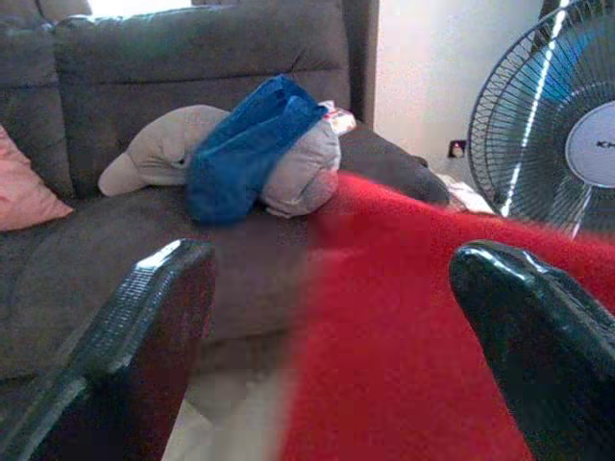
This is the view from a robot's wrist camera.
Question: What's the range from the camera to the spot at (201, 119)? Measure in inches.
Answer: 40.9

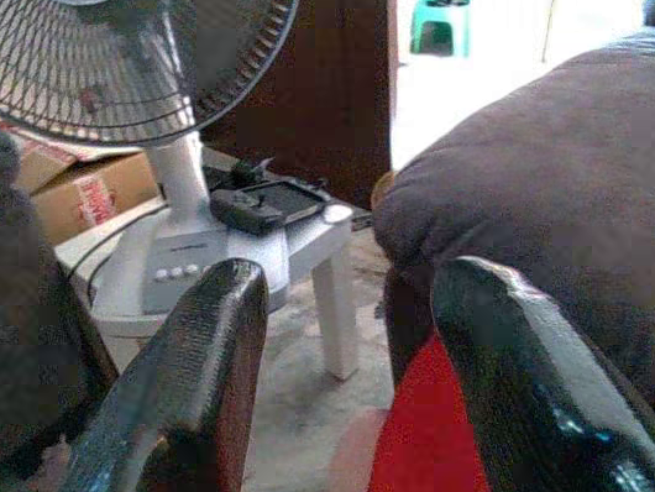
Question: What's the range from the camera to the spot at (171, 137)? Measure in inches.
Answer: 19.1

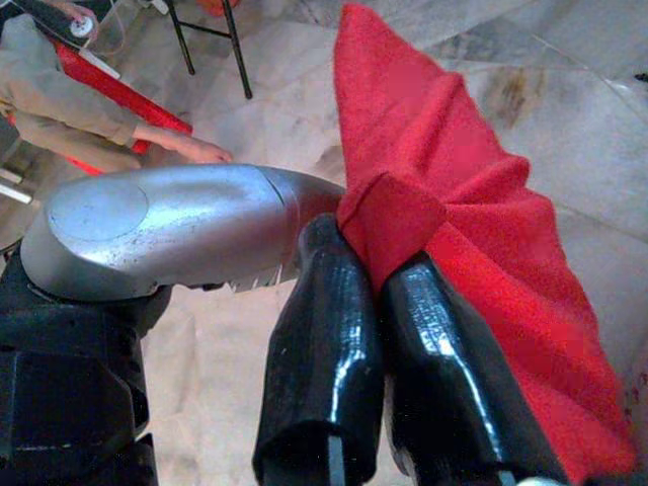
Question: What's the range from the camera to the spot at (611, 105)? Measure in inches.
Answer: 30.1

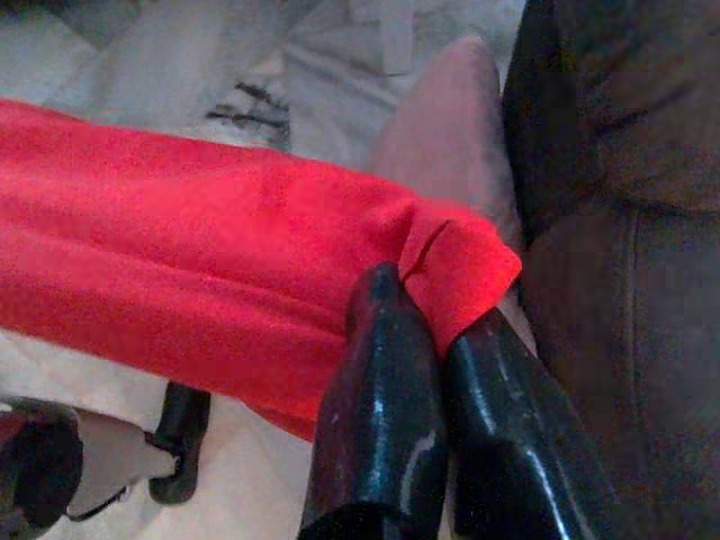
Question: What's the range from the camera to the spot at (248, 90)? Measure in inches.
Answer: 33.1

